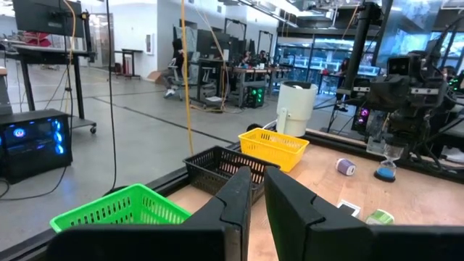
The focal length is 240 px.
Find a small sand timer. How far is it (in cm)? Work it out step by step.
Location: (386, 171)
Endpoints: (383, 180), (397, 140)
Apparent size = sqrt((397 - 383)^2 + (180 - 140)^2) = 42 px
True size: about 10.4 cm
Distance from the camera = focal length * true size / apparent size = 240 * 10.4 / 42 = 59.4 cm
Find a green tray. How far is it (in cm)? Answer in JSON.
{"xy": [134, 206], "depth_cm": 32.8}
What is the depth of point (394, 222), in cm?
40.6
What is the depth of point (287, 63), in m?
4.696
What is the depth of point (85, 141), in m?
2.595
